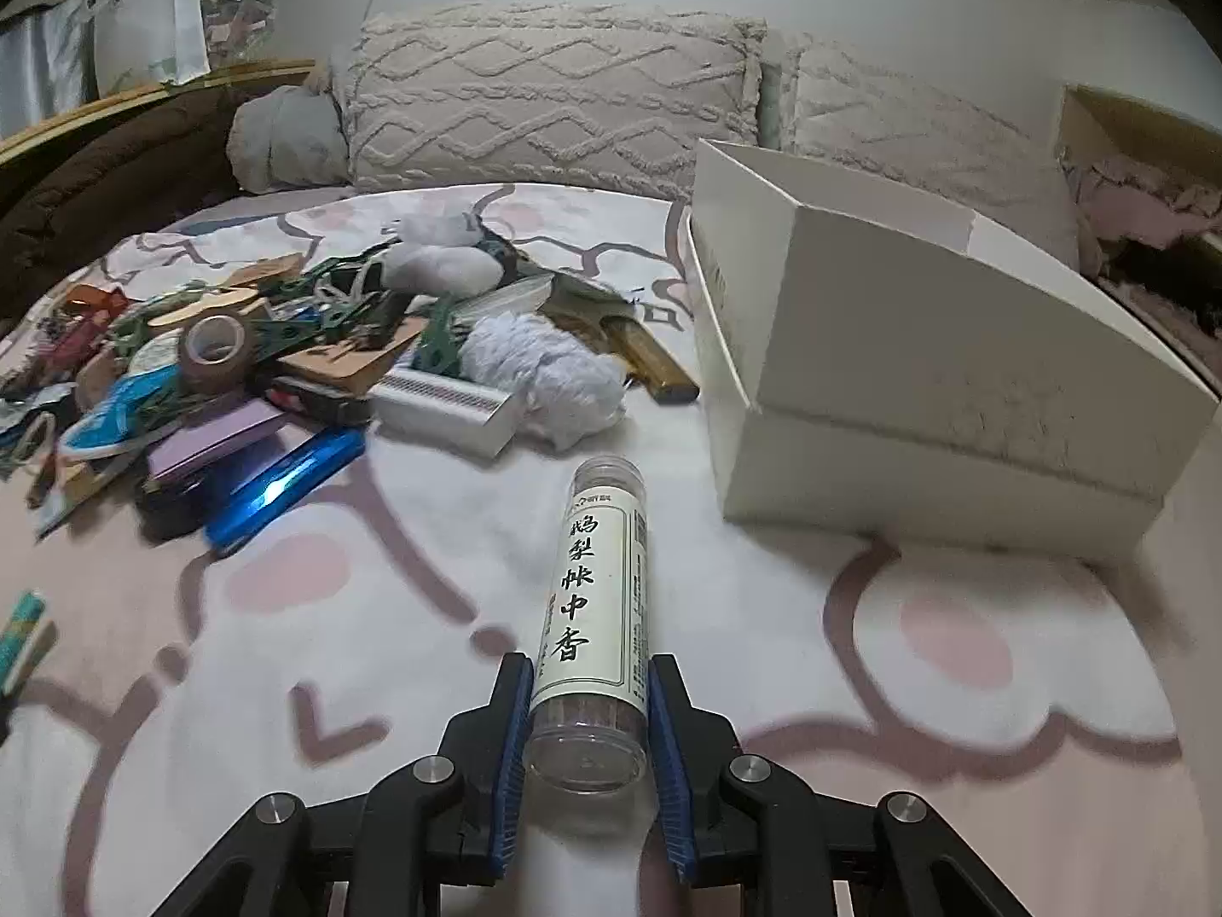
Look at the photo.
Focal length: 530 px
To fit around the tube, the fingers should spread 23 mm.
Measured from the camera, the farther of the box @ 905,370 and the tube is the box.
From the viewpoint of this photo, the white label is 108 mm away.
